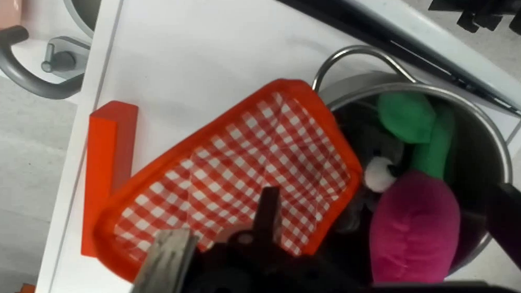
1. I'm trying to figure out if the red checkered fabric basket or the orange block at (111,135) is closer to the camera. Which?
The red checkered fabric basket
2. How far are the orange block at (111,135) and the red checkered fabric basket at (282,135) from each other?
10.1 centimetres
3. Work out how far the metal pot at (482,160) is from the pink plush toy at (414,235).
6.0 centimetres
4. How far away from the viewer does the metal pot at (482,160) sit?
20.5 centimetres
